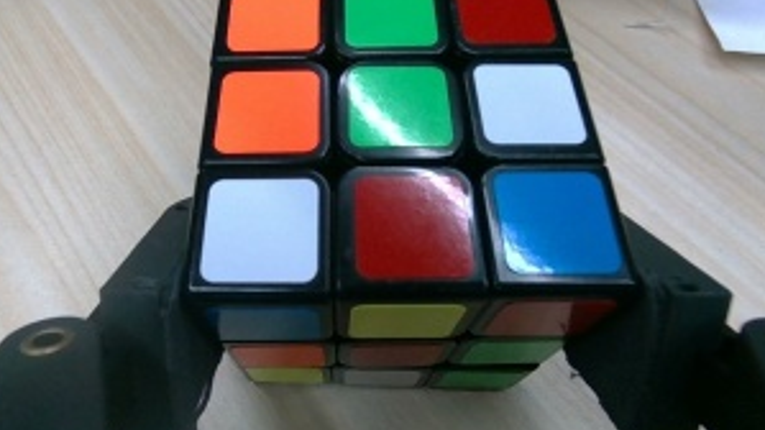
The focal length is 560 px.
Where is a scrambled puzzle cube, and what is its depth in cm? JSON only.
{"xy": [410, 254], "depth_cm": 6.4}
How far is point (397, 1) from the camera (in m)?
0.08
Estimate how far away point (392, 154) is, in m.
0.07
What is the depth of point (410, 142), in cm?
7.1
